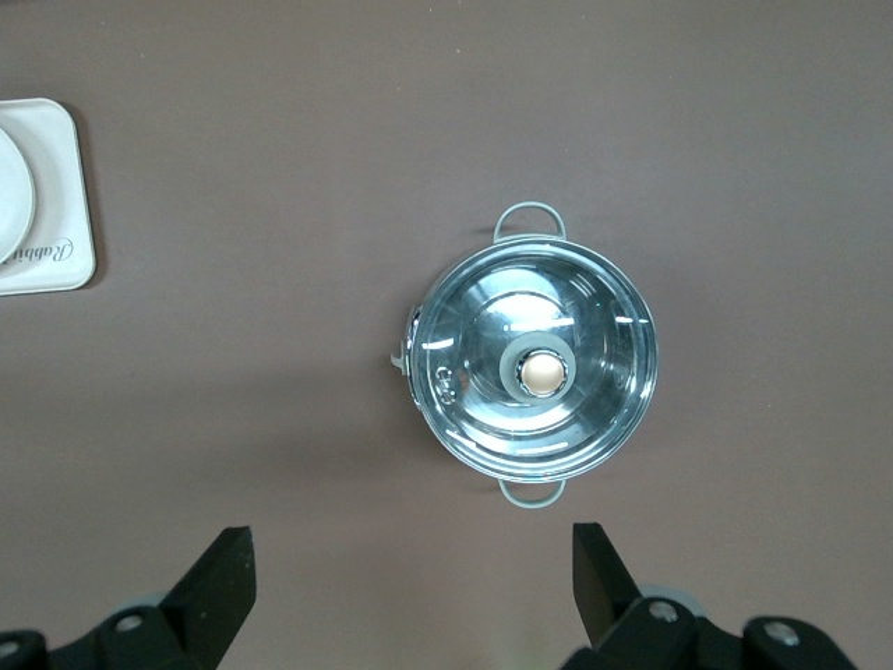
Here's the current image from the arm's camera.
Q: Is the width of the pot at <528, 355> small enough for fingers that open to 20in?
A. Yes
B. No
A: A
Q: In the wrist camera image, does the plate at <17, 184> need to be moved right or left to be at the pot at <528, 355>?
A. right
B. left
A: A
Q: relative to the plate at <17, 184>, is the pot at <528, 355> down or up in the photo
A. down
B. up
A: A
